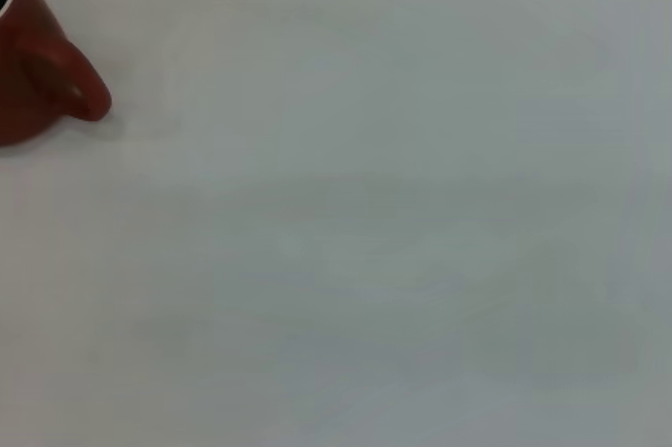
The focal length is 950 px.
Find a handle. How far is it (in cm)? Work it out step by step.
Pixel: (88, 106)
Opposite edges: (38, 34), (99, 118)
Span in pixels = √((99 - 38)² + (118 - 34)²) = 104 px
Physical span ≈ 5.8 cm
Distance = focal length × physical span / span in pixels = 950 × 5.8 / 104 = 53.0 cm
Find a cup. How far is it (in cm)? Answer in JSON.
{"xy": [0, 82], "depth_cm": 53.7}
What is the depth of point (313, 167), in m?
0.571
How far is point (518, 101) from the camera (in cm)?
59.4
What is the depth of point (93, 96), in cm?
55.7
